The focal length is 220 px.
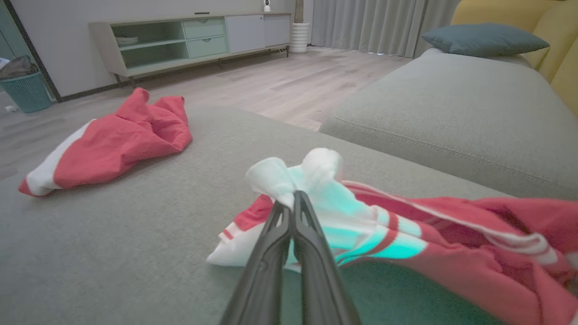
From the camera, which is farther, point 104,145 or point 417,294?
point 104,145

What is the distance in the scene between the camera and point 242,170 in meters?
0.273

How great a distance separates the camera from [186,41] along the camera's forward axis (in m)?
1.890

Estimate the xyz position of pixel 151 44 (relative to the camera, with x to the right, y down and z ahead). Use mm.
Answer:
(-1100, -1088, 1741)

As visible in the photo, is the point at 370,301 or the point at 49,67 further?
the point at 49,67

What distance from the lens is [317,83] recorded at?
195.8 cm

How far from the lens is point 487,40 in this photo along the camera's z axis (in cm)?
109.0

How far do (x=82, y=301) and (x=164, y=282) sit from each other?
0.201 feet

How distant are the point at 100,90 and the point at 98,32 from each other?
462mm

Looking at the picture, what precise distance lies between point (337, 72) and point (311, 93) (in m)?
0.749

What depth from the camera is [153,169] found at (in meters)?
0.281

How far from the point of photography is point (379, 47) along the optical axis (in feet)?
10.412

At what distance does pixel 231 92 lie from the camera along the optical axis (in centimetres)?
176.1

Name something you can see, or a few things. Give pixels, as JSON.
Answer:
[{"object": "crumpled garment", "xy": [473, 270]}]

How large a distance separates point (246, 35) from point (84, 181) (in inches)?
100.45

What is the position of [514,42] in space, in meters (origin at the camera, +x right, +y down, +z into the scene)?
(1.153, -0.708, 1.063)

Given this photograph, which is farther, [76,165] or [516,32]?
[516,32]

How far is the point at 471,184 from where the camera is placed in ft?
0.870
